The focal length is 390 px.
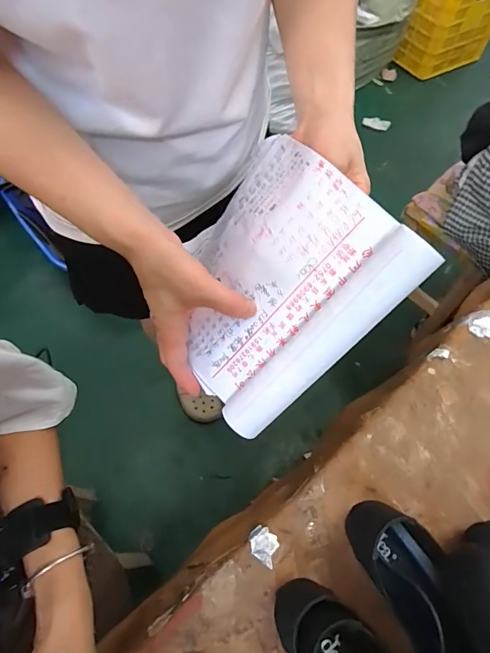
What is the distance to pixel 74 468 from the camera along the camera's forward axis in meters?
1.126

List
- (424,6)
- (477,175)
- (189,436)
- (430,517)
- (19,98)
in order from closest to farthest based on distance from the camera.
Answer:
(19,98) < (430,517) < (477,175) < (189,436) < (424,6)

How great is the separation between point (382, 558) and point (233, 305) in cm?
30.0

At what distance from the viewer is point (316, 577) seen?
1.333ft

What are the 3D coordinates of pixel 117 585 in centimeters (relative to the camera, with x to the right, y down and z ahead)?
(-16.1, 32.7, 49.9)

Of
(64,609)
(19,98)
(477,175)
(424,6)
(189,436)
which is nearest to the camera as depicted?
(64,609)

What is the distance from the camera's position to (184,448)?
1.131 metres

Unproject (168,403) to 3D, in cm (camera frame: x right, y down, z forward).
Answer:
(-23.0, 23.4, 119.5)

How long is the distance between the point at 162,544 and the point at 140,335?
0.617 m

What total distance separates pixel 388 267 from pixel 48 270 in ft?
4.631

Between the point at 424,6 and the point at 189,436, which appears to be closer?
the point at 189,436

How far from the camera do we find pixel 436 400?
0.506m

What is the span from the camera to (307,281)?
0.321 metres

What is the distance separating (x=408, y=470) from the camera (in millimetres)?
464

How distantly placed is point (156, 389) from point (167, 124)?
0.954 m

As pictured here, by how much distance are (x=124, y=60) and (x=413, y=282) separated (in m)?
0.273

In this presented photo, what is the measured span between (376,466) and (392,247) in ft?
0.972

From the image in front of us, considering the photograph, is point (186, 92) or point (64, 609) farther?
point (186, 92)

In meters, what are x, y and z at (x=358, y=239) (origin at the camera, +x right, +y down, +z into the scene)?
(0.087, -0.066, 0.302)

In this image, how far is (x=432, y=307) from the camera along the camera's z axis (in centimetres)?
106.3

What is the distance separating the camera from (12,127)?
29.8cm

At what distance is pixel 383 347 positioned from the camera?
1272 mm

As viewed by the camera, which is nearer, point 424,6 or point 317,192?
point 317,192
